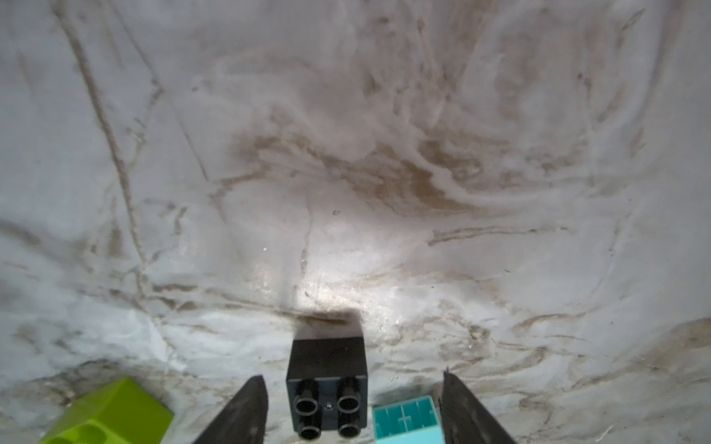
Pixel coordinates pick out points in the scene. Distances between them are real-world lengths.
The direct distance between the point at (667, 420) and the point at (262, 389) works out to 9.3 in.
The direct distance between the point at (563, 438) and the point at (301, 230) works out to 7.8 in.
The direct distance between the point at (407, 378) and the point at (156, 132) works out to 5.5 in.
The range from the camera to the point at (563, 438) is 6.1 in.
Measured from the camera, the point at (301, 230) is 3.9 in away.
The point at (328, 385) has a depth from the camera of 3.9 in.
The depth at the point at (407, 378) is 5.1 in.
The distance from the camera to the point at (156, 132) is 3.3 in.
